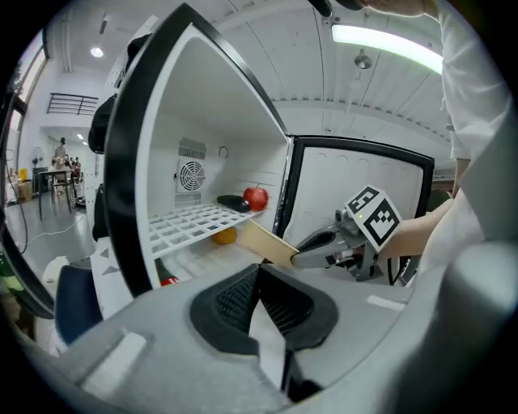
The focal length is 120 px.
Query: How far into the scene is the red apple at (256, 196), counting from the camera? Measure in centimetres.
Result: 35.1 cm
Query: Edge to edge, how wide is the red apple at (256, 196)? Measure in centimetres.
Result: 6.8 cm
